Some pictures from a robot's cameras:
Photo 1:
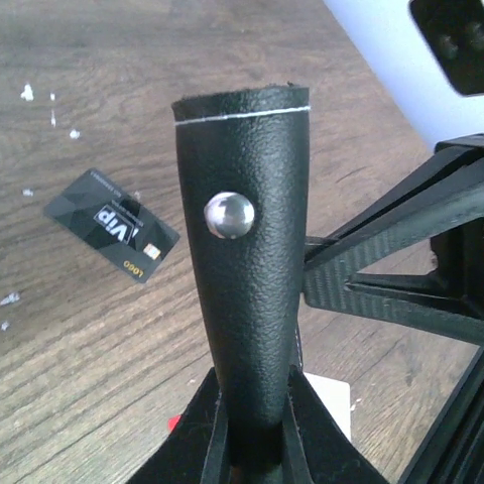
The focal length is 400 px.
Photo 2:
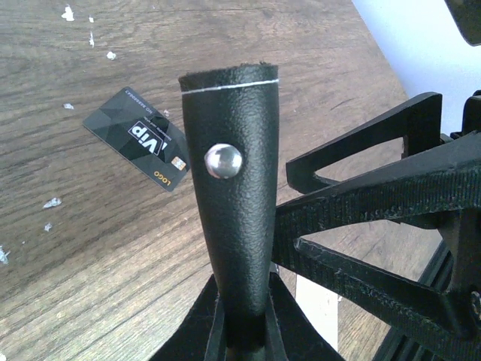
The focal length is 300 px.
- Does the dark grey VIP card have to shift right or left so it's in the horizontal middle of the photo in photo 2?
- Right.
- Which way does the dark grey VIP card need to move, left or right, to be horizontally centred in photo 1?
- Right.
